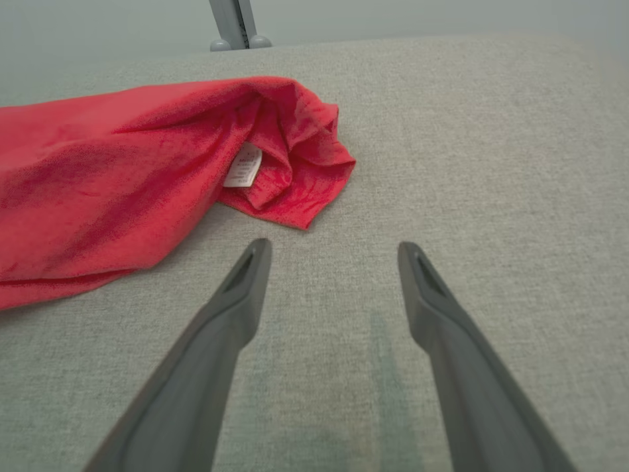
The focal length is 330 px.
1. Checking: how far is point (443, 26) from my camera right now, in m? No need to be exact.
About 0.54 m.
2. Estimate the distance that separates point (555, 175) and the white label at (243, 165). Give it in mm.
It comes to 188 mm.
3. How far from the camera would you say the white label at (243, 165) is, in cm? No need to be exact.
Its depth is about 18 cm.
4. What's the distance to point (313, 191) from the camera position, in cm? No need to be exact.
Looks like 18 cm.
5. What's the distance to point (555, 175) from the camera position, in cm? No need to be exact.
Maybe 19 cm.
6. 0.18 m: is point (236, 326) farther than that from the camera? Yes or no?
No
